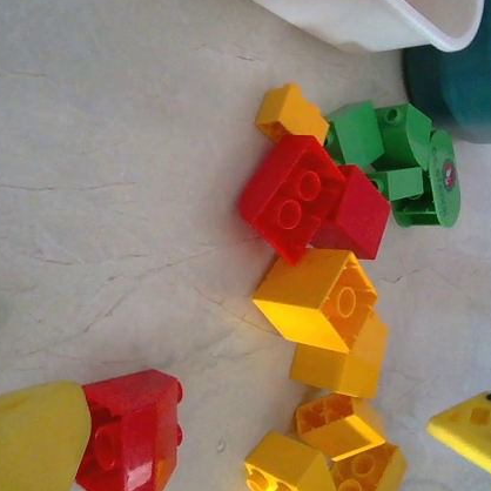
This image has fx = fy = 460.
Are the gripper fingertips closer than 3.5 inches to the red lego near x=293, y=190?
No
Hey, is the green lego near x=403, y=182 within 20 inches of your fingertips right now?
Yes
